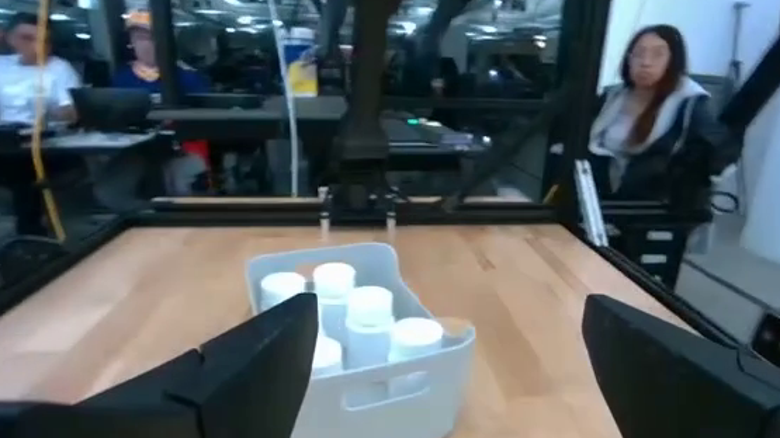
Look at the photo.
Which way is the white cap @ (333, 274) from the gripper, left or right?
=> left
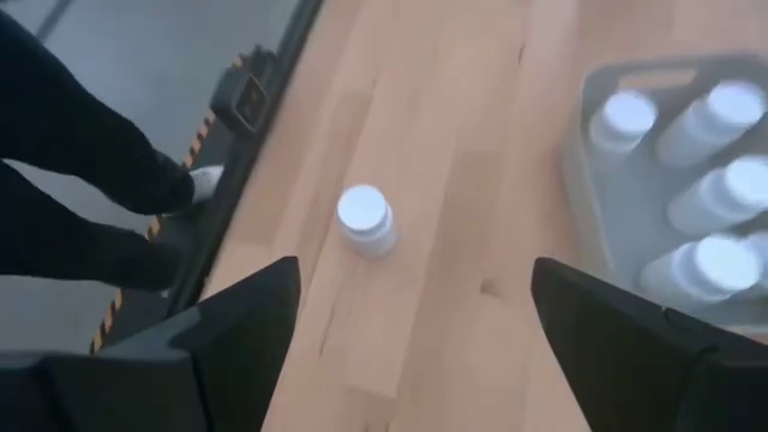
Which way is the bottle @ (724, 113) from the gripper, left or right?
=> right
